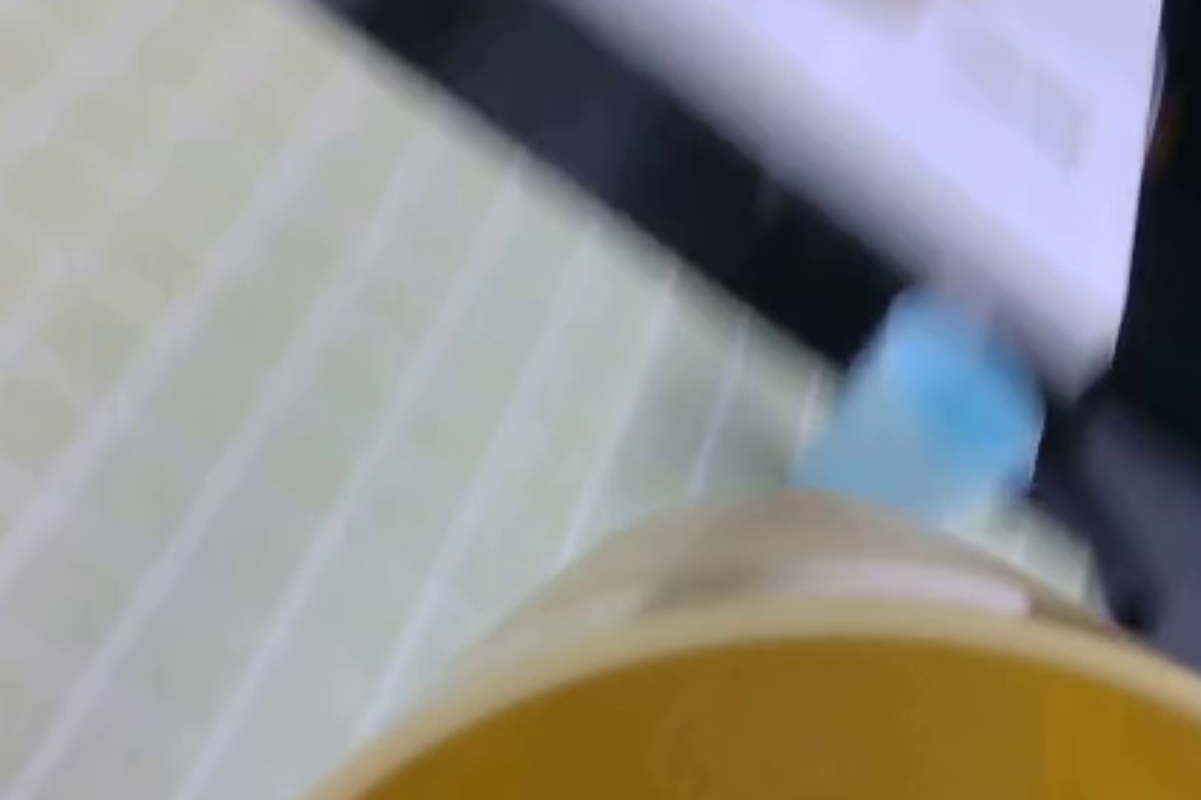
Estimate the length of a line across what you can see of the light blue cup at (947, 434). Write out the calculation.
Actual size ≈ 9.0 cm
Edges: (850, 377), (1025, 480)
Size in pixels = √((1025 - 850)² + (480 - 377)²) = 203 px
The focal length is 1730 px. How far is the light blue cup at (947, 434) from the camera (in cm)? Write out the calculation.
Distance = focal length × actual size / size in pixels = 1730 × 9.0 / 203 = 76.7 cm
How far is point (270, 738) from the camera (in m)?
0.582
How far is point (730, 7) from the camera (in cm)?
106.1
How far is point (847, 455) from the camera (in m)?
0.768
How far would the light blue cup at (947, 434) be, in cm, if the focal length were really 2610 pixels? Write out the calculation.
Distance = focal length × actual size / size in pixels = 2610 × 9.0 / 203 = 115.7 cm
